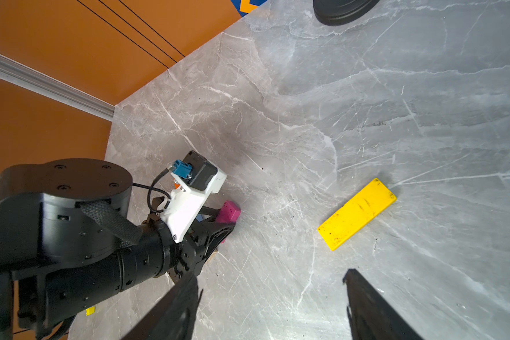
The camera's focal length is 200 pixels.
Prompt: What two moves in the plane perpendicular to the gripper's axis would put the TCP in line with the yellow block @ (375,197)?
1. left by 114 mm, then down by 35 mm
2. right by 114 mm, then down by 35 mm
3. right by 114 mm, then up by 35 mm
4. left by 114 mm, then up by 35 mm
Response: 2

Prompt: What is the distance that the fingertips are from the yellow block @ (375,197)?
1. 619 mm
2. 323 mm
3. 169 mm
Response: 3

